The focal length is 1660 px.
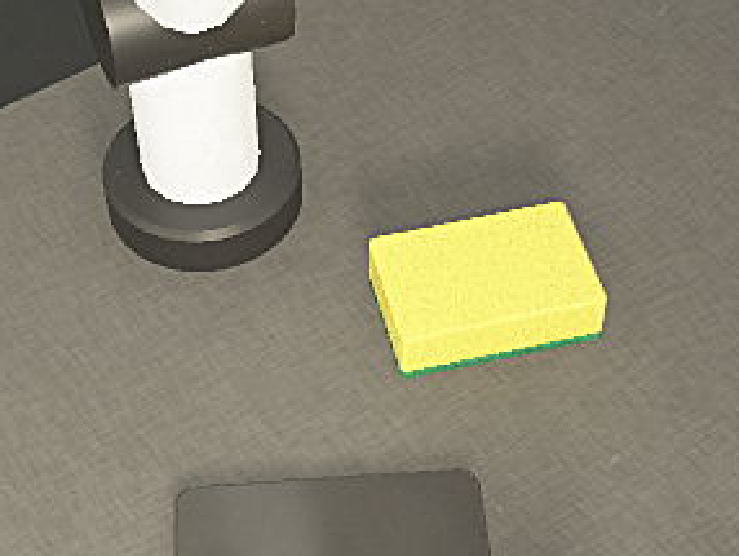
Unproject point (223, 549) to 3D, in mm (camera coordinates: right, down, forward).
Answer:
(-72, 134, 824)

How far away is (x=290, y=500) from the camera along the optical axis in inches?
33.12

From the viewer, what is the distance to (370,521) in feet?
2.737

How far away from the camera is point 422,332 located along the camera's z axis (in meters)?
0.872

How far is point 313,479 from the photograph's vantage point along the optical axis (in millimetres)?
849

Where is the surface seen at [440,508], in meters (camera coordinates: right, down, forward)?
(0.035, 0.114, 0.839)

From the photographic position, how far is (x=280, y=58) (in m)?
1.053

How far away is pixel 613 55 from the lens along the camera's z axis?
1052mm

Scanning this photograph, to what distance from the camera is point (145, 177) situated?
0.942m

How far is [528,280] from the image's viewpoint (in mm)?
894

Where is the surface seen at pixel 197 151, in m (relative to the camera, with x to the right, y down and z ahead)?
(-0.093, -0.069, 0.896)

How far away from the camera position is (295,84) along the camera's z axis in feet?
3.406
